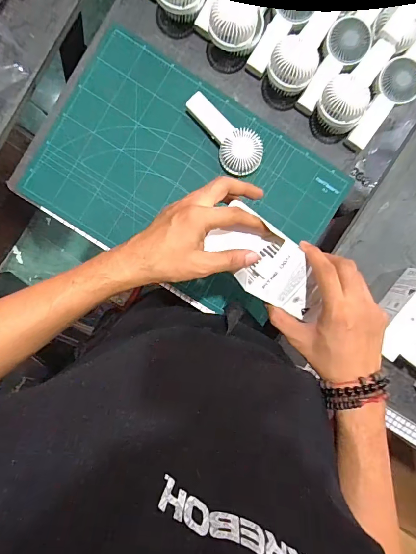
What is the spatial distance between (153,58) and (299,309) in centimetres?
44.4

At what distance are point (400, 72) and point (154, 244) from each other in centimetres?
46.5

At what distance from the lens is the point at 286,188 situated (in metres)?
0.571

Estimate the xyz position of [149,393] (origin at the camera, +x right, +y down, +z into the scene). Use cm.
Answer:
(-5.1, 10.2, 31.2)

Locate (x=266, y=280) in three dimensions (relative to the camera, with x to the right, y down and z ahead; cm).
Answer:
(6.3, 0.4, 38.3)

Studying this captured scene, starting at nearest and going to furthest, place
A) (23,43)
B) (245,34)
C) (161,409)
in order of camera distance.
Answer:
(161,409) → (245,34) → (23,43)

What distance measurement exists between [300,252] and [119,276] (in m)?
0.192

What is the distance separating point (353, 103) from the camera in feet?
1.601

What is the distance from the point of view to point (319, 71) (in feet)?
1.754

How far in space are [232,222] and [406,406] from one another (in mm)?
491

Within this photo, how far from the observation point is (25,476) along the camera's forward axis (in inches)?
9.46

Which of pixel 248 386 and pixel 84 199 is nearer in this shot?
pixel 248 386

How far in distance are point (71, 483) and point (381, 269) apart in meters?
0.535

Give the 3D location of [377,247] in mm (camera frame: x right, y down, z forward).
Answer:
(281, -48, 587)

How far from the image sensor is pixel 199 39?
55.0 cm

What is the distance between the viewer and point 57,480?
0.255 meters

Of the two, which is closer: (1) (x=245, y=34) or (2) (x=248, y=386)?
(2) (x=248, y=386)

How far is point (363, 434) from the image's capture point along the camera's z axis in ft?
1.139

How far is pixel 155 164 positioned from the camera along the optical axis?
560 millimetres

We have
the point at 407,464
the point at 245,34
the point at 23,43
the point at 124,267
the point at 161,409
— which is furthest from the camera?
the point at 407,464

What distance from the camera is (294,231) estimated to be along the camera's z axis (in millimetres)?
575

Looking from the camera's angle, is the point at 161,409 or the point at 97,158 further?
the point at 97,158

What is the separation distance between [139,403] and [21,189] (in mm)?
426
